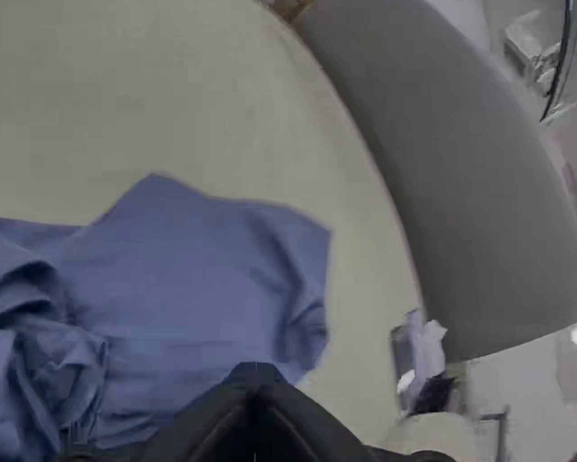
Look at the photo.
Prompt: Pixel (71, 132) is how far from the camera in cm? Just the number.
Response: 13.5

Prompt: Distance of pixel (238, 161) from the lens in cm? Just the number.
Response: 26.5

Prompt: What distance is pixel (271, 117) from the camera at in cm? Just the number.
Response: 36.3

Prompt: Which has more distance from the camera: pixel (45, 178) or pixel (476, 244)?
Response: pixel (476, 244)

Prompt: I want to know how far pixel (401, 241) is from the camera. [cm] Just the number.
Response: 61.2

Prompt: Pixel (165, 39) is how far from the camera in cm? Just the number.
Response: 26.2

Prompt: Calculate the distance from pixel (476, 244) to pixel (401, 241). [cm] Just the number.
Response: 19.9

